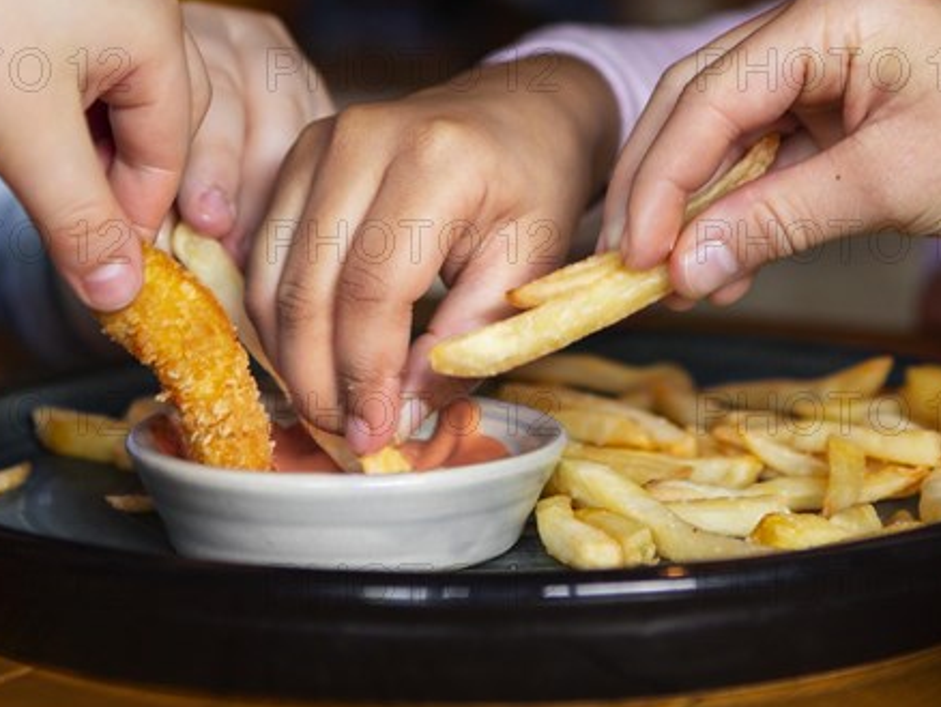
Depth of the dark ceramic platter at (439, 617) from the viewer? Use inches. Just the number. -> 18
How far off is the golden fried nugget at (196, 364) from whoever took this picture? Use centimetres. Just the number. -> 57
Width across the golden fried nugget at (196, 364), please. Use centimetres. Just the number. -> 2
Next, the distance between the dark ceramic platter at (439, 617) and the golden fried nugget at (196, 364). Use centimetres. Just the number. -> 13
